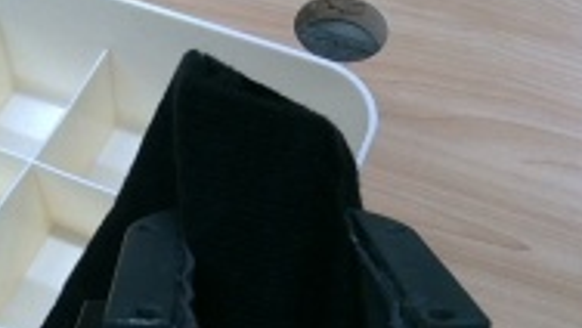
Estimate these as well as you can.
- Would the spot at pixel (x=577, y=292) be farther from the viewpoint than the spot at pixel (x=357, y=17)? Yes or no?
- No
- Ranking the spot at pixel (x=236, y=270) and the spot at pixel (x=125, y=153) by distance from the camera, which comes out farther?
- The spot at pixel (x=125, y=153)
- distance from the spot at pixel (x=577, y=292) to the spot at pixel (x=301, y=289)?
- About 0.238 m
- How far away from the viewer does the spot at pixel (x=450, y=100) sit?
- About 0.352 m
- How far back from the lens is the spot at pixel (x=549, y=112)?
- About 0.353 m
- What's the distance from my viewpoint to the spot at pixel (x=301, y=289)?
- About 0.094 m
